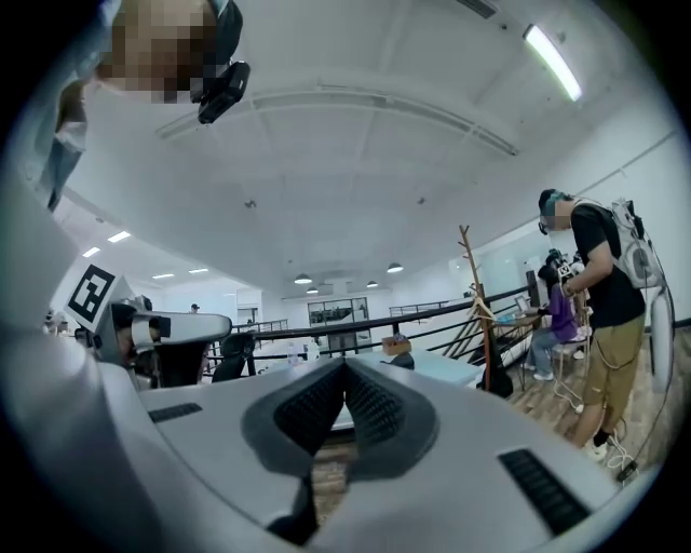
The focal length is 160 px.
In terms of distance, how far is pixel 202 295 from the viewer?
15.046ft

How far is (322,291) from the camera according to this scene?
289.23 inches

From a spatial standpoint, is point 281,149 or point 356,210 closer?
point 281,149

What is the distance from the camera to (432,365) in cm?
83.6

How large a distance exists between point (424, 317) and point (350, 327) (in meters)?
0.799

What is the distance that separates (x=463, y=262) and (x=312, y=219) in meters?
4.957

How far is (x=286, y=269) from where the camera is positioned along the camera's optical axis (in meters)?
6.254

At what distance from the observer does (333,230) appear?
15.534 feet

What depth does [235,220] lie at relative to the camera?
3.162m

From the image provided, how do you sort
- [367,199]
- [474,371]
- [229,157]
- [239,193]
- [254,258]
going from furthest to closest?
[254,258], [367,199], [239,193], [229,157], [474,371]

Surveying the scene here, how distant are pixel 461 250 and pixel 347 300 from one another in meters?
5.108

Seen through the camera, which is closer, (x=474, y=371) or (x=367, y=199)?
(x=474, y=371)

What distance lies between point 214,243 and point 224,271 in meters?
0.709

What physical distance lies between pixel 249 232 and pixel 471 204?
558.1 cm

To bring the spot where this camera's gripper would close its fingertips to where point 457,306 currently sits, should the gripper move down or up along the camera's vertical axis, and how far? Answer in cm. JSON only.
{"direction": "down", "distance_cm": 28.3}

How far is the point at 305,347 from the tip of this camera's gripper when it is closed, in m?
1.130

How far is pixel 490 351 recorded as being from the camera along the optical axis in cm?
103.1

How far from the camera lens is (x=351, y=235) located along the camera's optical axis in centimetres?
512.4

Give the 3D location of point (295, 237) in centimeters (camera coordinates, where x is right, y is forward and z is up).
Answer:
(-153.6, 466.0, 119.4)

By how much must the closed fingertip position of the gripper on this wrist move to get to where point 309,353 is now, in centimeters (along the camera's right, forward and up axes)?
(-24.7, 92.5, -47.1)

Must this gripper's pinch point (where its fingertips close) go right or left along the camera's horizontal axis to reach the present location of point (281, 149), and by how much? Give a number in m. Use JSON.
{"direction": "left", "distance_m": 1.043}

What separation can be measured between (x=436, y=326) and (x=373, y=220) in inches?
126.32

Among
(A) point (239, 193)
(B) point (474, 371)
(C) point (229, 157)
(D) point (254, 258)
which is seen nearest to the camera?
(B) point (474, 371)

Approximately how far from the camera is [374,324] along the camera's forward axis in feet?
4.861

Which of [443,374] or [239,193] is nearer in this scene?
[443,374]

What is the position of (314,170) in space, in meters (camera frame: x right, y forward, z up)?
(-0.593, 2.675, 1.989)

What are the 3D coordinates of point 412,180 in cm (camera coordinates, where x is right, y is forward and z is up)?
(145.5, 311.7, 211.0)
